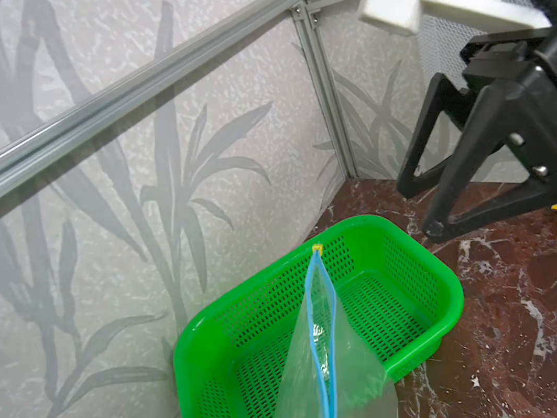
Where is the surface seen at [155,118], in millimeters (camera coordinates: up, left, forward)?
(118, 170, 562)

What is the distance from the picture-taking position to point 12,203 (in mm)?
443

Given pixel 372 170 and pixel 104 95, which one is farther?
pixel 372 170

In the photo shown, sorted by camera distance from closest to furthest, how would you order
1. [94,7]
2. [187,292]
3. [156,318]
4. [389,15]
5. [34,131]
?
[389,15] → [34,131] → [94,7] → [156,318] → [187,292]

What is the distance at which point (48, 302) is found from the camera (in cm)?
46.8

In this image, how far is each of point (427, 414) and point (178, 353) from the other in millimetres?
353

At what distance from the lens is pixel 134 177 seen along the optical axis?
0.541 meters

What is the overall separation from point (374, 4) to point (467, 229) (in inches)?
4.62

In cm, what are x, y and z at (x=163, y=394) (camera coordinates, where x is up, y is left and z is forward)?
(-27.7, 17.8, 57.3)

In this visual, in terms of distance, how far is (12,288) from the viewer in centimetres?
44.2

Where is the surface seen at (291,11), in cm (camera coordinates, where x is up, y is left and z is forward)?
(36.8, -3.4, 75.8)

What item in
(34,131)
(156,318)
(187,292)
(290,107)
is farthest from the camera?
(290,107)

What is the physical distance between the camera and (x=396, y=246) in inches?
20.55

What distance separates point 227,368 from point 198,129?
0.364m

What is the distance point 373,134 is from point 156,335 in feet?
1.983

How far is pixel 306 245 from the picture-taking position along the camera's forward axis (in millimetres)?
587

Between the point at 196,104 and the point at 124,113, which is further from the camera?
the point at 196,104

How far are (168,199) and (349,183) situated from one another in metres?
0.443

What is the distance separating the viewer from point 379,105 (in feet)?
2.572

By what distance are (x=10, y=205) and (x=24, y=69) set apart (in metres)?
0.140

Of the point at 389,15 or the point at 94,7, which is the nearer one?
the point at 389,15

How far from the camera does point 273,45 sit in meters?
0.731

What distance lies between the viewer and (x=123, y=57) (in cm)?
52.8
